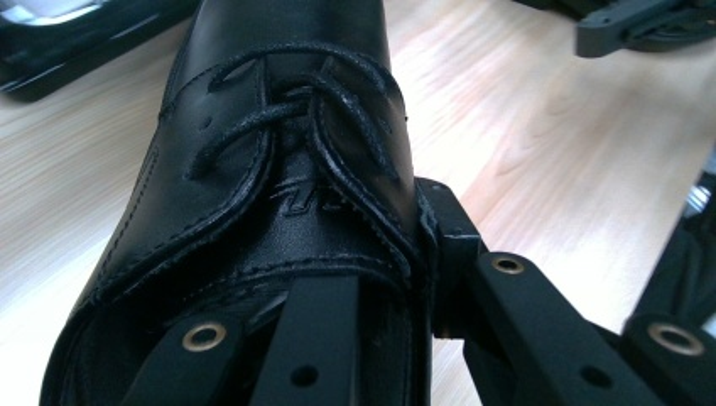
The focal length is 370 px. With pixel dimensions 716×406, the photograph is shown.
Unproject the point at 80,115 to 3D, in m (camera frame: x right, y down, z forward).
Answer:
(-0.151, -0.047, 0.198)

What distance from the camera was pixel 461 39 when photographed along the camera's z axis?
28.3cm

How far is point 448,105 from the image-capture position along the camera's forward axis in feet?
0.854

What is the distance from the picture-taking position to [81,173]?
189 mm

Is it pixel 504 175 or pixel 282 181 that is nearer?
pixel 282 181

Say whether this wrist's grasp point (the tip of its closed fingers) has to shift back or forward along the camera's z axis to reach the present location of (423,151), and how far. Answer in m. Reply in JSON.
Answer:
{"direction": "forward", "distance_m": 0.132}

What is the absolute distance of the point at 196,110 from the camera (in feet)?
0.288

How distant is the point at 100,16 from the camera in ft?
0.676

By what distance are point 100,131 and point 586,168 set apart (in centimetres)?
32.2

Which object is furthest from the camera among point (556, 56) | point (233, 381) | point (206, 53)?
point (556, 56)

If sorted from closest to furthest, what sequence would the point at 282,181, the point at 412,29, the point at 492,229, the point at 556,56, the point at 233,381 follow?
the point at 233,381
the point at 282,181
the point at 492,229
the point at 412,29
the point at 556,56

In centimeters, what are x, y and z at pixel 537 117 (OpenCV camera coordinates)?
(13.6, -6.5, 27.7)

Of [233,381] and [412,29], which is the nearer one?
[233,381]

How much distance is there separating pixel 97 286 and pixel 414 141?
20.5cm

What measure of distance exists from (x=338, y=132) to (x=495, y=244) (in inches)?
7.41

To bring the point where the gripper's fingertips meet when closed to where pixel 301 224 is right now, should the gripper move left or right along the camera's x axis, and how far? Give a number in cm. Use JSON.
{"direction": "left", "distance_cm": 2.1}

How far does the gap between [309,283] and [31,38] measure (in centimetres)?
23.0

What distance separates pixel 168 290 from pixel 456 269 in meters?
0.058

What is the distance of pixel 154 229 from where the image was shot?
7.0 cm

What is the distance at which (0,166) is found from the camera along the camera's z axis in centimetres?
18.1

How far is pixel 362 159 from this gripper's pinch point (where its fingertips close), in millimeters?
37

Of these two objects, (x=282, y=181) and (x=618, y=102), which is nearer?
(x=282, y=181)

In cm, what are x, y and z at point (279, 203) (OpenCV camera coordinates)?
(-1.6, 0.0, 7.5)

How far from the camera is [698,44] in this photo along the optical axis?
0.355 m

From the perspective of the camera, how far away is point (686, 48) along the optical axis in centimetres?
34.9

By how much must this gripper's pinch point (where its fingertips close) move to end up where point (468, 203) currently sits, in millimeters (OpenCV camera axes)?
(62, -1, 128)

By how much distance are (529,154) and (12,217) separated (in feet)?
1.007
